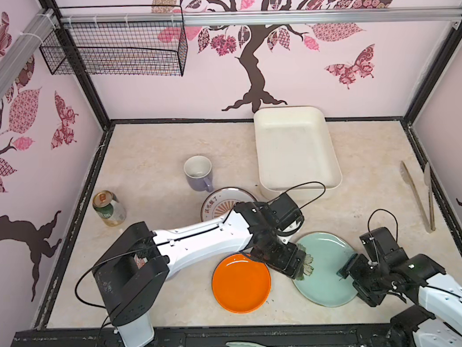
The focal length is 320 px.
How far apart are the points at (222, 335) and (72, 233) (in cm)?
56.0
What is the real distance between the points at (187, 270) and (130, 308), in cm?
44.9
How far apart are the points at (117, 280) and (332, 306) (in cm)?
56.2
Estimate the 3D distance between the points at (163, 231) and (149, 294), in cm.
8.9
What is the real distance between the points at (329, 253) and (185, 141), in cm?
62.6
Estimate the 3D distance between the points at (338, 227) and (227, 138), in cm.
49.8
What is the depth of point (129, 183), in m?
1.054
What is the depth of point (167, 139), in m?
1.176
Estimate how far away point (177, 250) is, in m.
0.476
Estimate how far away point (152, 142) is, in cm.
117.4
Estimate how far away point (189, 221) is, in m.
0.970
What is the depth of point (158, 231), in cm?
49.0
